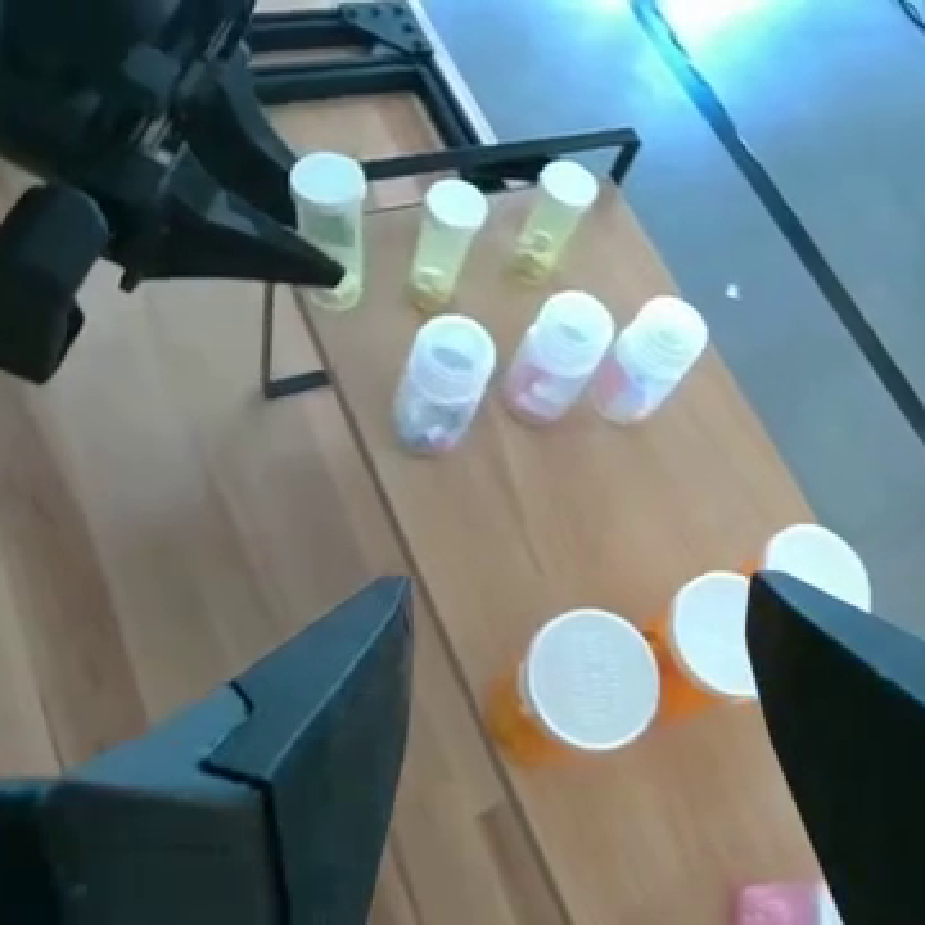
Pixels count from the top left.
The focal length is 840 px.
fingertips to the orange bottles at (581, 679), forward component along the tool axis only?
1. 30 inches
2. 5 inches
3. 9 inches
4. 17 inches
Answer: 2. 5 inches
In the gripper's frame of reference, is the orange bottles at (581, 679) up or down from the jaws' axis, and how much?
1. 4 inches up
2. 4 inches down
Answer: 2. 4 inches down
